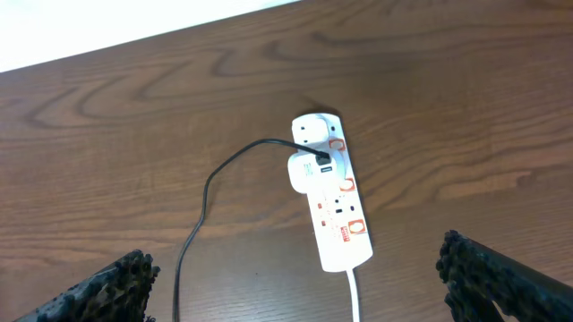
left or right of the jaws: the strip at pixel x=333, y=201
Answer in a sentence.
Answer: The lateral correction needed for the strip at pixel x=333, y=201 is to the right.
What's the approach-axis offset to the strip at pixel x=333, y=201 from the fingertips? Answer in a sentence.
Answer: The approach-axis offset between the TCP and the strip at pixel x=333, y=201 is 9.6 in.
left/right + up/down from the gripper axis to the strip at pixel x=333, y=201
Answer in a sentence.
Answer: The alignment correction needed for the strip at pixel x=333, y=201 in the gripper's frame is 2.4 in to the right and 5.2 in down.
